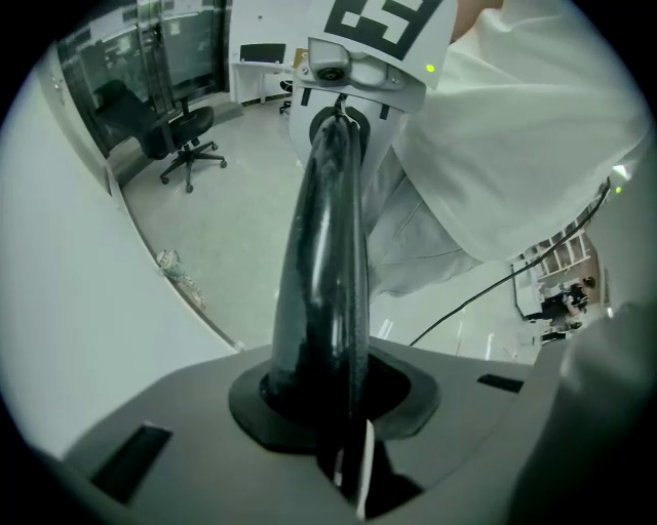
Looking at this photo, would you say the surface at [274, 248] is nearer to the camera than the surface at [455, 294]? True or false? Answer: true
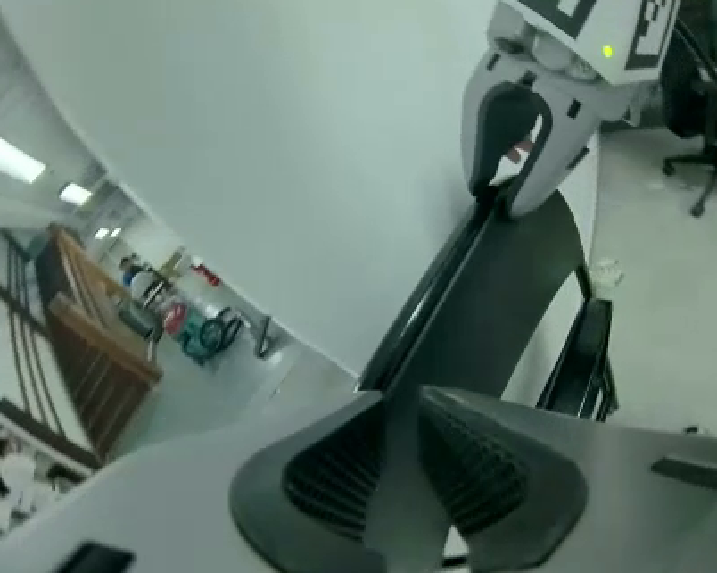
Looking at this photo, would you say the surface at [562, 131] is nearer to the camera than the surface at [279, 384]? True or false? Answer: true
